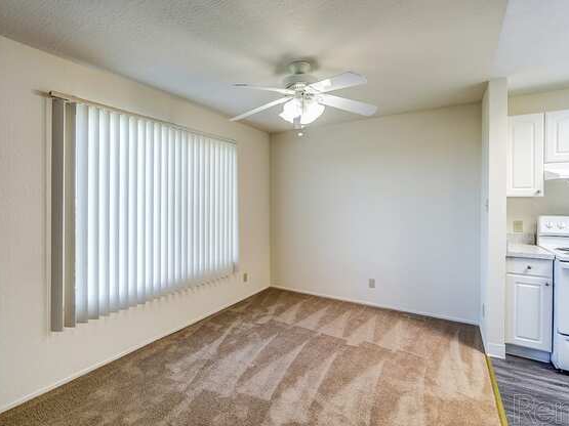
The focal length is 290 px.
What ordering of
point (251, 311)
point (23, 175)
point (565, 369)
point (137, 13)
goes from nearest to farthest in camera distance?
point (137, 13) → point (23, 175) → point (565, 369) → point (251, 311)

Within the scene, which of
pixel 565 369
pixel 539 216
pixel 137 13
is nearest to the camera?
pixel 137 13

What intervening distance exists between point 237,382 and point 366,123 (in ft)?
11.0

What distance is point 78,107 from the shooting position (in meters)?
2.18

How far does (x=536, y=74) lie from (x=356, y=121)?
1847 mm

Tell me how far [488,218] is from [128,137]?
327 cm

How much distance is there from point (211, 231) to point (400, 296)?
8.16 ft

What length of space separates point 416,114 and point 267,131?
6.82 feet

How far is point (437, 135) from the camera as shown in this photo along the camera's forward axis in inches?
138

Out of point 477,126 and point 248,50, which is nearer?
point 248,50

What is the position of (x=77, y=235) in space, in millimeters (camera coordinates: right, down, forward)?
(-1579, 167, 2184)

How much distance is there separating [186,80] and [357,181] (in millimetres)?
2461

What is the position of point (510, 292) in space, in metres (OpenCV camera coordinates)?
(2.00, 0.70, 2.67)

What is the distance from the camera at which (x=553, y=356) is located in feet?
8.27

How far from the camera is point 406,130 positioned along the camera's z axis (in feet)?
12.1

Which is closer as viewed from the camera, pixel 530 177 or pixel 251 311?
pixel 530 177

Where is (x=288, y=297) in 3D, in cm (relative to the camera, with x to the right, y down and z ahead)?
(5, 122, 424)

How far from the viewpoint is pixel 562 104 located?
113 inches

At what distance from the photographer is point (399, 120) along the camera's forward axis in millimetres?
3727

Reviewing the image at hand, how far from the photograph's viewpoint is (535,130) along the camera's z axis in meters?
2.78

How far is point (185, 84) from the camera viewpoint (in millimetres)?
2698

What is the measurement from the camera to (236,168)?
12.7 ft

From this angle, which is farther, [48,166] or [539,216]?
[539,216]
